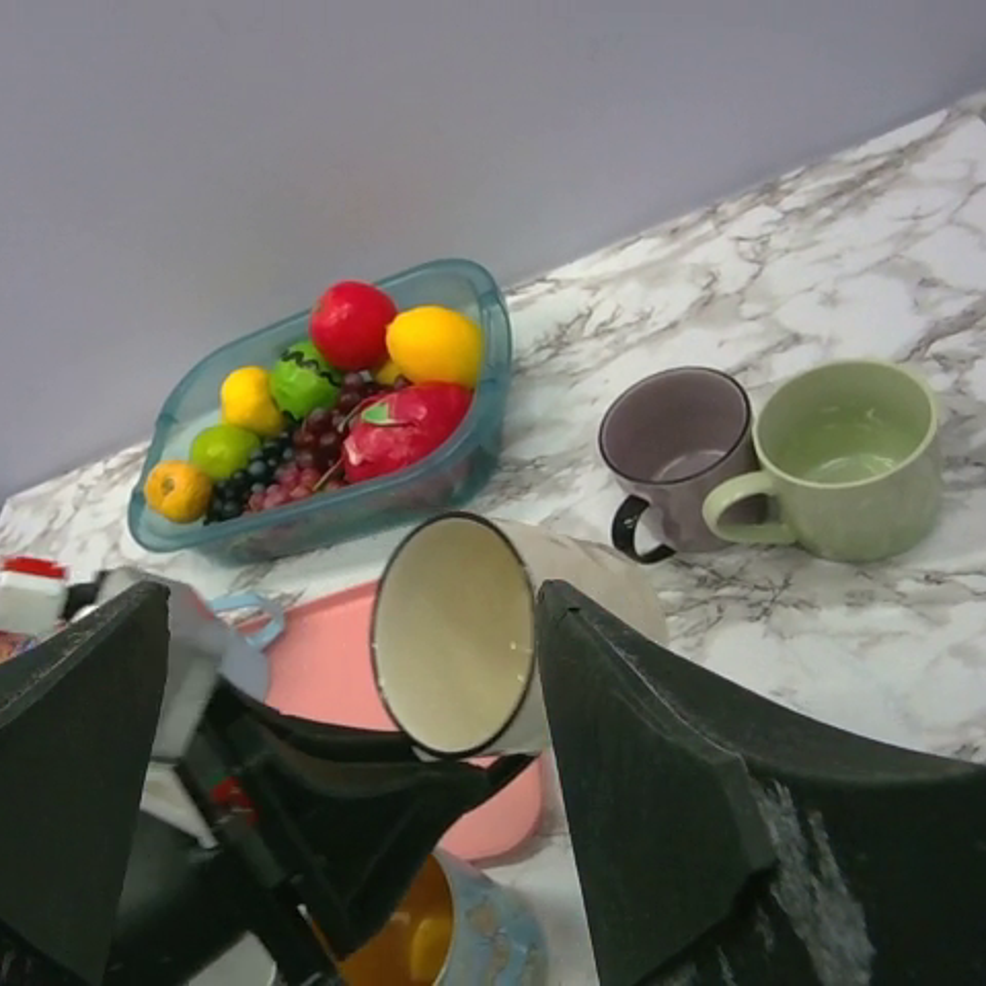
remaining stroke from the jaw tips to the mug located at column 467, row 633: 8.6 centimetres
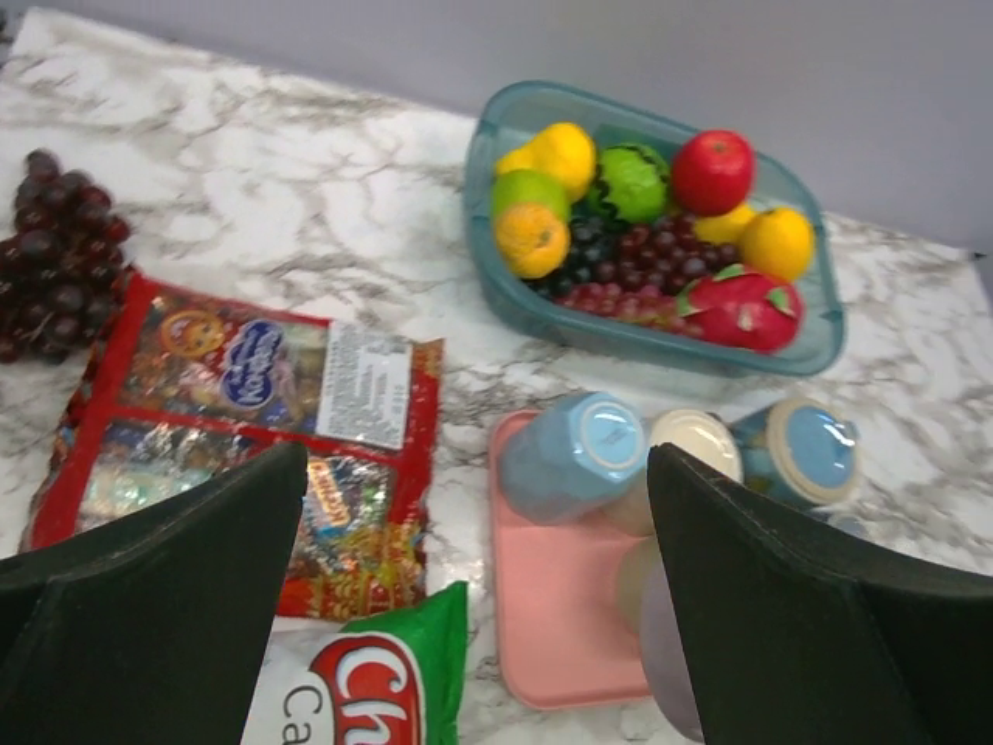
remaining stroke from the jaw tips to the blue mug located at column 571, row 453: 13.2 centimetres
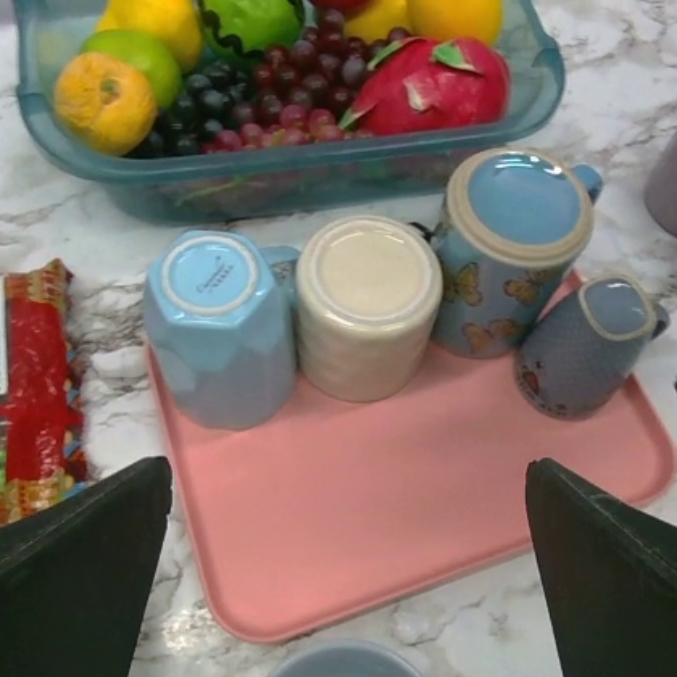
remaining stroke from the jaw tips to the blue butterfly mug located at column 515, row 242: 19.5 centimetres
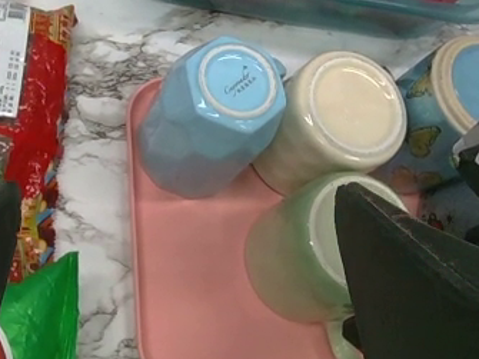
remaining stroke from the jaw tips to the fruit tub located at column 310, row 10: 28.8 centimetres
